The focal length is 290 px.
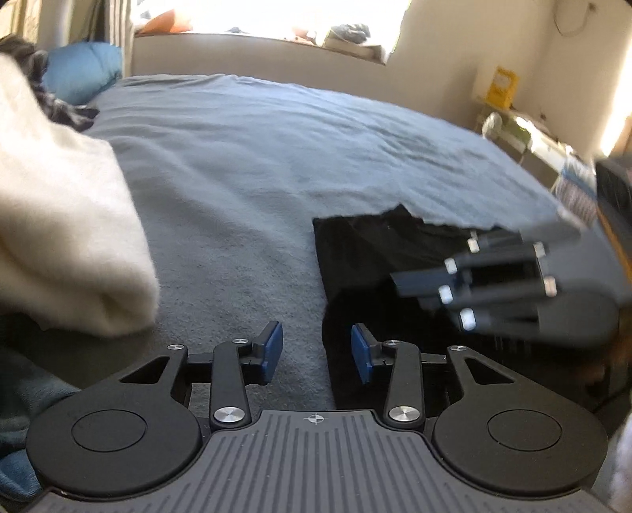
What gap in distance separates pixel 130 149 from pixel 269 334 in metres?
0.34

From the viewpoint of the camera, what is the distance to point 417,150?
547 mm

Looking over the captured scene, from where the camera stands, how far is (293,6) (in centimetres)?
131.8

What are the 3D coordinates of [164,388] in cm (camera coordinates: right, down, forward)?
(-4.1, 3.5, 6.7)

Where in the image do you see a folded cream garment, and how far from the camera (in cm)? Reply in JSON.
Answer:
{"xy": [67, 237], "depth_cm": 10.7}

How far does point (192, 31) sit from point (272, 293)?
1581 millimetres

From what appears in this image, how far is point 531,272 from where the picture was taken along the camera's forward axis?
14.1 centimetres

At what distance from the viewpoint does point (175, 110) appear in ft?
1.46

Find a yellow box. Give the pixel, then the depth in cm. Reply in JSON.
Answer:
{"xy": [502, 85], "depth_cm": 129.9}

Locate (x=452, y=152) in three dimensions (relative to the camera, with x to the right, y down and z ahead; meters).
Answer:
(0.328, -0.255, 0.629)

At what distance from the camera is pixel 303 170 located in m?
0.35

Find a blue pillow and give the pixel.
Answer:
[79, 71]

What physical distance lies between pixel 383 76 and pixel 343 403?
5.599 feet

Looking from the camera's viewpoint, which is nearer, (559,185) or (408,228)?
(408,228)

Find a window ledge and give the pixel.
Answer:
[258,35]

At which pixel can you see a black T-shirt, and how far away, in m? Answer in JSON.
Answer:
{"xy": [356, 253], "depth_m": 0.252}

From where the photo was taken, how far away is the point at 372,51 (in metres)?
1.39

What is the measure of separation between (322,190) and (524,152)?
155.9cm

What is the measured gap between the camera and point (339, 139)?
472mm

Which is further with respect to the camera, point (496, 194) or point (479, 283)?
point (496, 194)

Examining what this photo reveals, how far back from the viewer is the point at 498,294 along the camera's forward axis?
13.5 cm

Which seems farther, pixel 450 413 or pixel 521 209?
pixel 521 209

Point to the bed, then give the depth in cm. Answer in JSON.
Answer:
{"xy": [296, 142], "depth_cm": 41.9}
